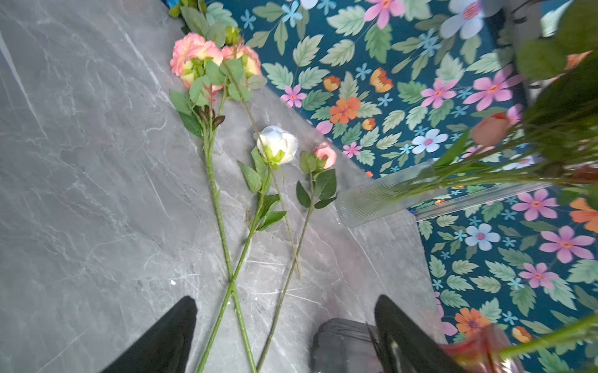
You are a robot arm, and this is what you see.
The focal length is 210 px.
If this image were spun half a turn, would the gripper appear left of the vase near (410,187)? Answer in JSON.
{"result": "no"}
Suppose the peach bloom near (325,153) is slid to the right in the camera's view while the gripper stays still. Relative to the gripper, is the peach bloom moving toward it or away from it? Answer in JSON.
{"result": "away from it"}
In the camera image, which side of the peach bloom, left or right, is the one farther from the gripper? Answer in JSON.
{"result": "right"}
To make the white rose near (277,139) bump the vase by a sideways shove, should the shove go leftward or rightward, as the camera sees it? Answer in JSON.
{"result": "rightward"}
